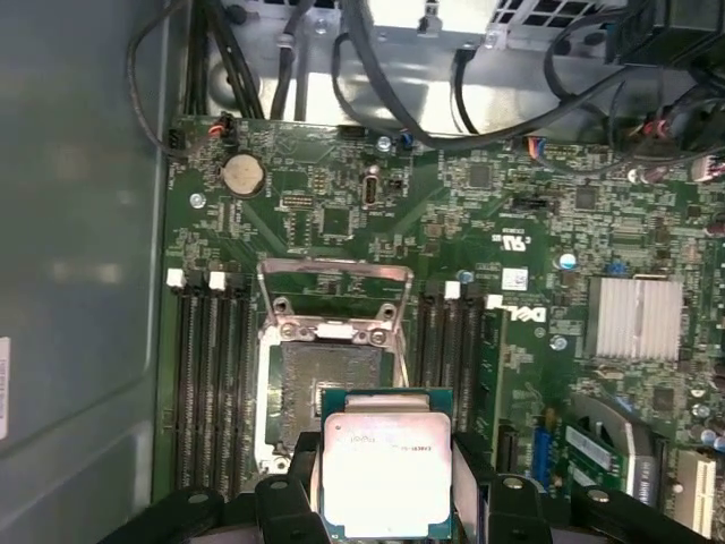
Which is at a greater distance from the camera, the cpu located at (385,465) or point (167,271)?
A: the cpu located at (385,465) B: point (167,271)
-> B: point (167,271)
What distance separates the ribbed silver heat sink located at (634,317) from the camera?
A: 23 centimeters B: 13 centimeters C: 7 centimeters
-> A: 23 centimeters
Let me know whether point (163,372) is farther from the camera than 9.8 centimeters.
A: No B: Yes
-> B: Yes
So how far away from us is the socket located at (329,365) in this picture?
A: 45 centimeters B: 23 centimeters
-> B: 23 centimeters
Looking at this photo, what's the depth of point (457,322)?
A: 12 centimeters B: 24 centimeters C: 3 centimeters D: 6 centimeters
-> B: 24 centimeters
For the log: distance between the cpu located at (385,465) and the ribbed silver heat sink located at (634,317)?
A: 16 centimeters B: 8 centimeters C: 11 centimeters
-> A: 16 centimeters
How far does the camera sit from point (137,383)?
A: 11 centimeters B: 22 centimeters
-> B: 22 centimeters
